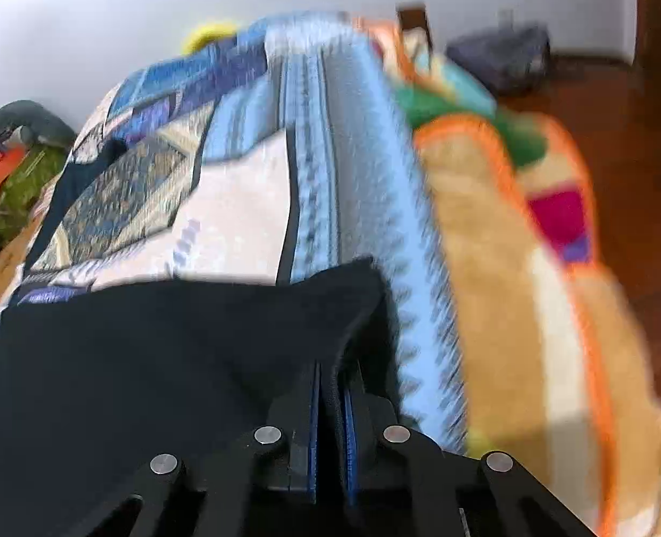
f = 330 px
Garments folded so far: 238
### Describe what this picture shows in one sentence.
A black gripper is holding a piece of dark fabric above a bed-like surface covered with a blue patterned cloth, beside a tan blanket with orange edging.

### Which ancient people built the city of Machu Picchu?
Machu Picchu was built by the Inca.

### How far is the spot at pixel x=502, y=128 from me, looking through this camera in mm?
220 mm

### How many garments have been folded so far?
So far, 238 garments have been folded.

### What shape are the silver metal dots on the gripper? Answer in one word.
Round

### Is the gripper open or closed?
Closed on dark fabric

